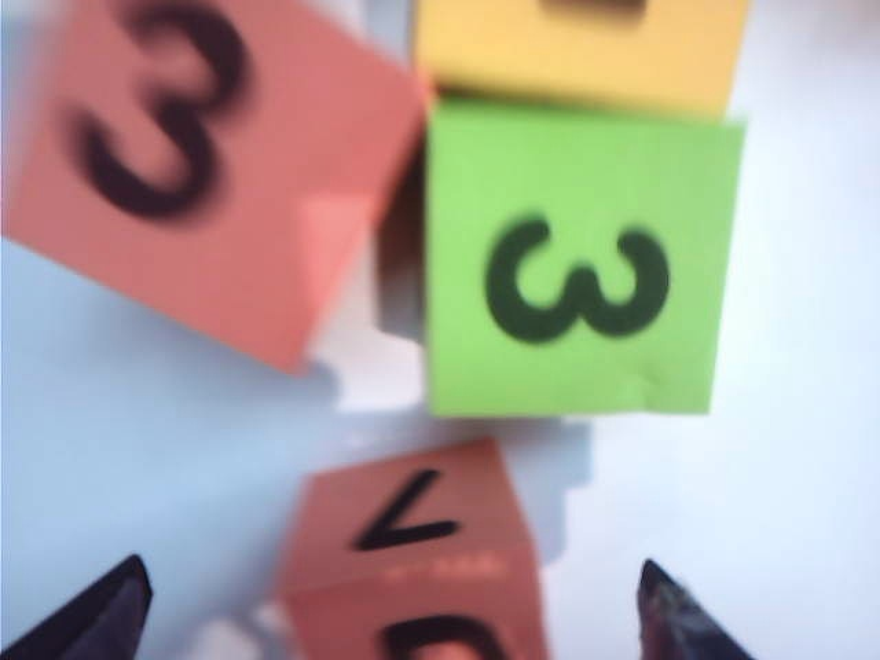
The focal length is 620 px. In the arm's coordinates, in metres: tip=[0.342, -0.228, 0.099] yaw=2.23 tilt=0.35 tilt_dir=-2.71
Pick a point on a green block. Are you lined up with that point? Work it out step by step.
Green block: pixel (579, 226)
Where the gripper would land: (394, 434)
Gap right in the picture ~ 0.030 m
Gap up in the picture ~ 0.054 m
Picture right, in the arm's axes = (cos(yaw), sin(yaw)) = (cos(2.23), sin(2.23)) = (-0.612, 0.790)
Picture up, in the arm's axes = (-sin(yaw), cos(yaw)) = (-0.790, -0.612)
Move = gap right * picture right + gap up * picture up = 0.030 * (-0.612, 0.790) + 0.054 * (-0.790, -0.612) = (-0.061, -0.009) m
New position = tip + move = (0.342, -0.228) + (-0.061, -0.009) = (0.281, -0.237) m
Distance to move = sqrt((-0.061)**2 + (-0.009)**2) = 0.062 m
Lined up (within 0.02 m)? 0.062 >= 0.02, so no
